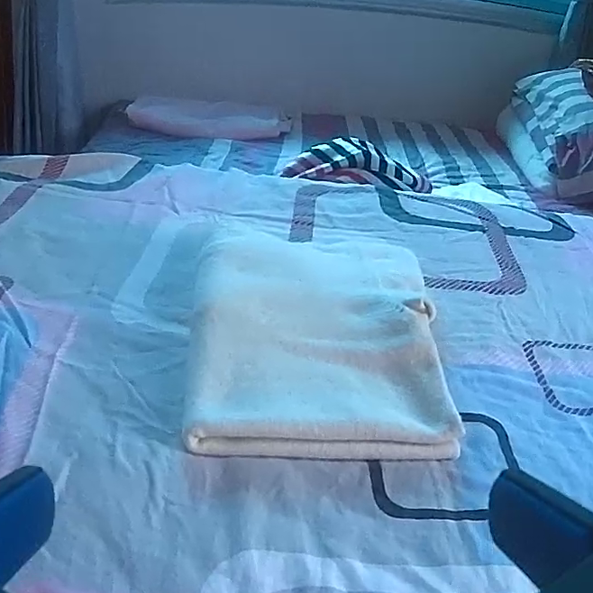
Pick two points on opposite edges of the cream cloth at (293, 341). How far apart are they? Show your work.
Physical span: about 17.8 cm
Edges: (189, 336), (438, 348)
Apparent span = sqrt((438 - 189)^2 + (348 - 336)^2) = 249 px
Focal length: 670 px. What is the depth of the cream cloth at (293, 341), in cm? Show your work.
Distance from the camera = focal length * physical span / apparent span = 670 * 17.8 / 249 = 47.9 cm
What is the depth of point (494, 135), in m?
2.185
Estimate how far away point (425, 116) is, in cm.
225.6
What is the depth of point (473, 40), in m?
2.130
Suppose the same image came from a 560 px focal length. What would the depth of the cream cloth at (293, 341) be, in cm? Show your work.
Distance from the camera = focal length * physical span / apparent span = 560 * 17.8 / 249 = 40.0 cm
